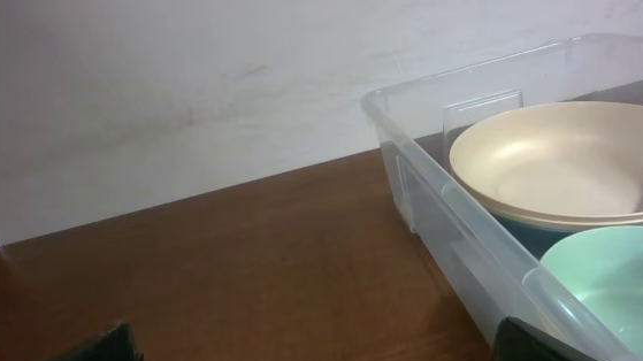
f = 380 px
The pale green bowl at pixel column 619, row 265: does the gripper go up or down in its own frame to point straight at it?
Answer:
Down.
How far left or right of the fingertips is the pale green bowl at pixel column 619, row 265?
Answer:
20.4 centimetres right.
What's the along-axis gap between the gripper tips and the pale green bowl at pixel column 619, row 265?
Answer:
13.8 centimetres.
